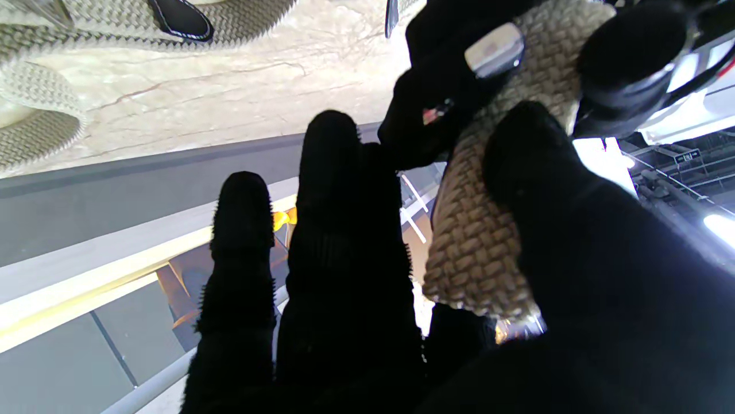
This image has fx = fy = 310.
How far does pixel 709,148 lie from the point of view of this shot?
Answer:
3.308 m
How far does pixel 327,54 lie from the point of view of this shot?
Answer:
0.361 m
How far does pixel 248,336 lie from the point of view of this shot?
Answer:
0.098 m
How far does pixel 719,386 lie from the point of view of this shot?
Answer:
0.040 m
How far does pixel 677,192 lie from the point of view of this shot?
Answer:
3.609 m
